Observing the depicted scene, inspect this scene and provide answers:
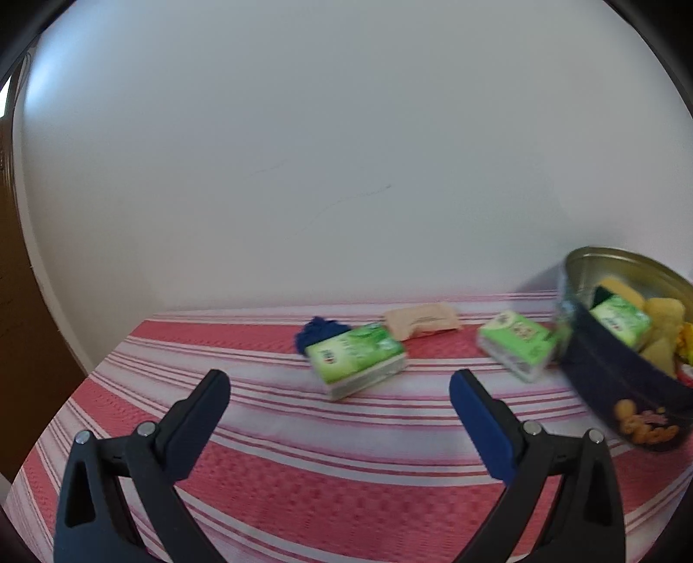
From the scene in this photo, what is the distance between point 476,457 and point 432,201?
25.9 centimetres

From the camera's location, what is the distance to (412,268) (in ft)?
1.064

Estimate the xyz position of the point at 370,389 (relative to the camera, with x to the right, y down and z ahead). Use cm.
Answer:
(2.7, 8.9, 24.1)

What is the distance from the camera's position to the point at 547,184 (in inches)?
8.72

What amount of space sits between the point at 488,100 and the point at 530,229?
0.161 m

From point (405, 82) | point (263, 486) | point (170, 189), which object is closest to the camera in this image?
point (263, 486)

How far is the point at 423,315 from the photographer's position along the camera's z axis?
296 mm

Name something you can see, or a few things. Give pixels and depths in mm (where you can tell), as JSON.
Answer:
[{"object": "striped cloth", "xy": [303, 477], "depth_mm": 169}, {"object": "tin", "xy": [624, 390]}, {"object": "coarse woven cloth", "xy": [347, 477], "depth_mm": 166}]

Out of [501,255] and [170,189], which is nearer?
[501,255]

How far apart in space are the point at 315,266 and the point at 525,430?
12.59 inches

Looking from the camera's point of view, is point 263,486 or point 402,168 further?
point 402,168

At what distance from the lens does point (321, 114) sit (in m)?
0.247

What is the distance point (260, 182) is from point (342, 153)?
11.4 cm

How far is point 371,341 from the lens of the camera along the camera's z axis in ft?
0.827

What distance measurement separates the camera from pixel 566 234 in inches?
9.54

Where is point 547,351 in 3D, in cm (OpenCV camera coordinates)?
(19.2, 5.1, 19.0)

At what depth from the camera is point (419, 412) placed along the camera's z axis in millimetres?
207

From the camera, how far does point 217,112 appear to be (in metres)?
0.261
